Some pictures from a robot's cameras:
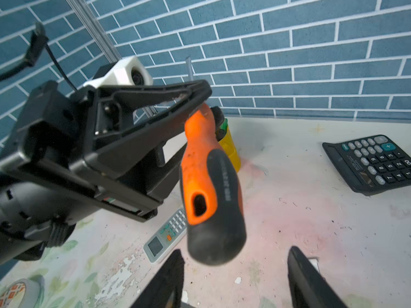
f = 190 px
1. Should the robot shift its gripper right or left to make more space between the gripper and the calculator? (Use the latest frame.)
left
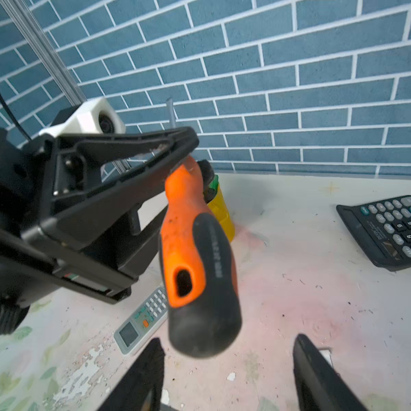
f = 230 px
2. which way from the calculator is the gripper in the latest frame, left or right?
left
